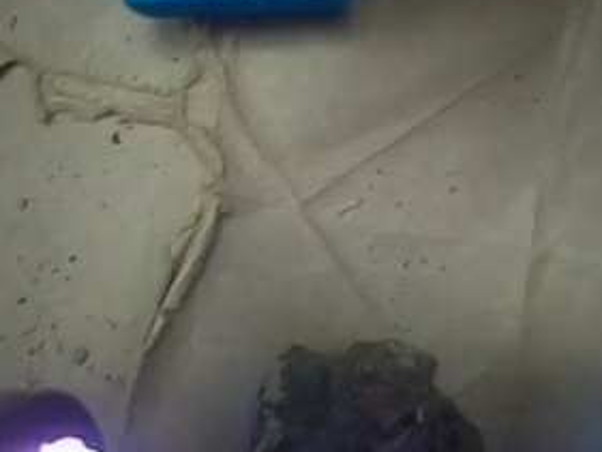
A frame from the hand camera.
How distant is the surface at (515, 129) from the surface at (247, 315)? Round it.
The distance from the surface at (247, 315) to the surface at (515, 129) is 5 cm.
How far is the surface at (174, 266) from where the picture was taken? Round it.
Judging by eye, the surface at (174, 266) is 11 cm from the camera.
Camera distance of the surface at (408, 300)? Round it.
The picture puts the surface at (408, 300) at a depth of 12 cm.
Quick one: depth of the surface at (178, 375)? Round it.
The distance between the camera and the surface at (178, 375) comes out to 11 cm.
